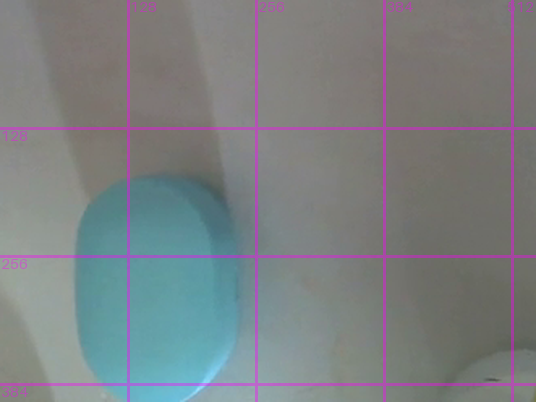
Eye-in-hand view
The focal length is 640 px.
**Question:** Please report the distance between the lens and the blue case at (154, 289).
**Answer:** 15.9 centimeters

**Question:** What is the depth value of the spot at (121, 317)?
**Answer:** 16.2 centimeters

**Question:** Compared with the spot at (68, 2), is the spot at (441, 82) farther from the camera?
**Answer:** no

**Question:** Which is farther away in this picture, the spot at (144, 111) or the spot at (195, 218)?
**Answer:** the spot at (144, 111)

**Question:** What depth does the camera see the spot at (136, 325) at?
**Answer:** 16.1 centimeters

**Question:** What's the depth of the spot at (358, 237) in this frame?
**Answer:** 16.9 centimeters

